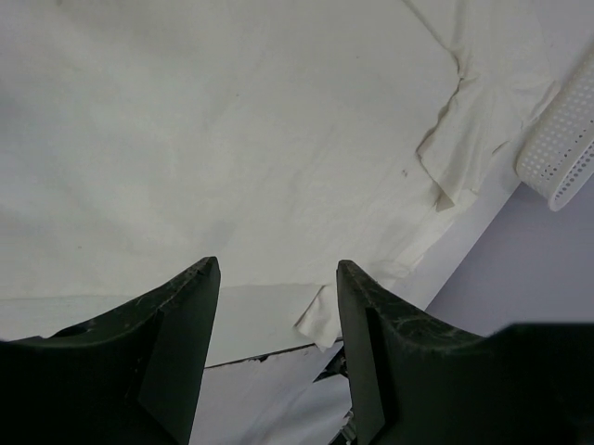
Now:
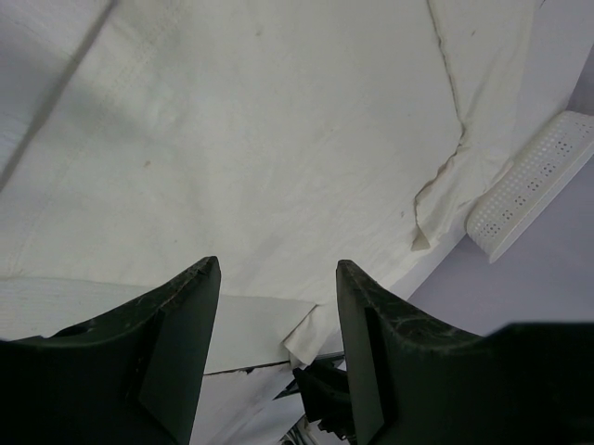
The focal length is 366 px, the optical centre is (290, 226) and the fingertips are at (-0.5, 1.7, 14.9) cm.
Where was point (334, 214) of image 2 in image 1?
[296, 188]
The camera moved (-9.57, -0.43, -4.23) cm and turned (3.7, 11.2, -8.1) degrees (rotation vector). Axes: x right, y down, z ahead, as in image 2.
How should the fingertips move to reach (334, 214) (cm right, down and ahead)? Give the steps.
In image 1: (296, 188)
Lens distortion: small
Without the rotation = (296, 188) rotated by (-3.7, -11.2, 8.1) degrees = (228, 208)
Disparity in x = 228 − 334 = -106 px
Pixels from centre = 228 − 290 = -62 px
Depth = (focal length × move right − pixels from centre × move ahead) ÷ disparity = (366 × (-9.57) − (-62) × (-4.23)) ÷ (-106) = (-3502.62 − 262.26) ÷ (-106) = -3764.88 ÷ (-106) = 35.5 cm
Right of the camera = (x − centre x) × depth ÷ focal length = (334 − 290) × 35.5 ÷ 366 = 4.3 cm
Down from the camera = (y − centre y) × depth ÷ focal length = (214 − 226) × 35.5 ÷ 366 = -1.2 cm
Offset = (right, down, depth) − fingertips = (4.3, -1.2, 35.5) − (-0.5, 1.7, 14.9) = (4.8, -2.9, 20.6) cm
Is that point where the fingertips would close? no
